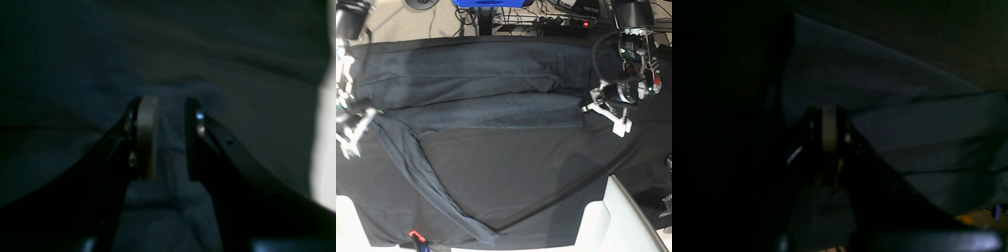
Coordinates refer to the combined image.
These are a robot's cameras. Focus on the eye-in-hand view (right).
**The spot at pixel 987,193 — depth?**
Approximately 39.6 cm.

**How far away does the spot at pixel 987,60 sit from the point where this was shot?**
About 30.3 cm from the camera.

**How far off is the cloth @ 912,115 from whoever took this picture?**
Roughly 24.0 cm.

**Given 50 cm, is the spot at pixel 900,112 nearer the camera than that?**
yes

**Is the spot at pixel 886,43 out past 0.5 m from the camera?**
no

